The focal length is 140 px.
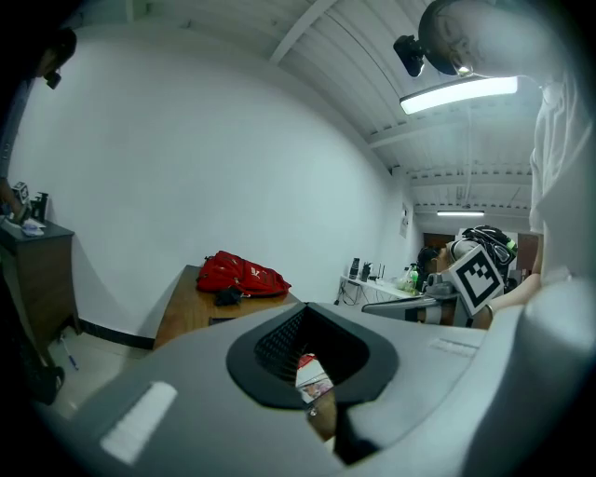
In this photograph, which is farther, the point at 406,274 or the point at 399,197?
the point at 399,197

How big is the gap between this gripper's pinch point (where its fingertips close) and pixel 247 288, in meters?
0.612

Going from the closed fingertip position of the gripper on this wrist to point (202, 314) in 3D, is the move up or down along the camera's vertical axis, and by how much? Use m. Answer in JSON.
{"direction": "down", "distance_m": 0.203}

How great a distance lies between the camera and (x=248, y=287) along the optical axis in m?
0.637

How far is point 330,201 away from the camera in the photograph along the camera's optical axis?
139.4cm

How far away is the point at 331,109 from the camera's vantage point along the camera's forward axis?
1345 mm

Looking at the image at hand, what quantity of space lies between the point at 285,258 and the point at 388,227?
2019mm

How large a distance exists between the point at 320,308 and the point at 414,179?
3743mm

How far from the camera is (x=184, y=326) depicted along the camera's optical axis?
11.56 inches

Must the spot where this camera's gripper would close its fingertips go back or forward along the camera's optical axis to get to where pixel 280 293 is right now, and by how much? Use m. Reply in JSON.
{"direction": "forward", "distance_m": 0.629}

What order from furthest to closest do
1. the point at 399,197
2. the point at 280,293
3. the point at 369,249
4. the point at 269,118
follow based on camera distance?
the point at 399,197
the point at 369,249
the point at 269,118
the point at 280,293

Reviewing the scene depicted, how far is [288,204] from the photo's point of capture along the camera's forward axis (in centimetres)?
112.8

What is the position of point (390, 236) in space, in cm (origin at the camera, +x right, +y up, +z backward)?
(156.6, 2.8, -217.8)

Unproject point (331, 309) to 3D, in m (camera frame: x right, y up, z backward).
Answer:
(0.024, -0.053, -0.096)

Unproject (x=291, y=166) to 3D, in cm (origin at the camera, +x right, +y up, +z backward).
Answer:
(-6.5, 60.6, -111.2)

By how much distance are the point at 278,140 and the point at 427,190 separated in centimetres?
377.0

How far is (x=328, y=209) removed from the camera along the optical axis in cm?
138.4

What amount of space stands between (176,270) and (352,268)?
5.370 feet

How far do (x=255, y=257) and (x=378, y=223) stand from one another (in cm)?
191.8

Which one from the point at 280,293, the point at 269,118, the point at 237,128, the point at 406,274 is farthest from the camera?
the point at 406,274

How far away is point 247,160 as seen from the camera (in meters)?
0.905

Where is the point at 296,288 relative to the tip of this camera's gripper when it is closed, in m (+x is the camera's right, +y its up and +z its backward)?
(-0.036, -0.414, -1.144)

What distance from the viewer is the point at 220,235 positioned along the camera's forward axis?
86.2 centimetres

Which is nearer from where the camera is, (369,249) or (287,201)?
(287,201)

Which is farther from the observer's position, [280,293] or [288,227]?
[288,227]

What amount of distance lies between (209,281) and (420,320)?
706 millimetres

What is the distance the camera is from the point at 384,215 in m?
2.168
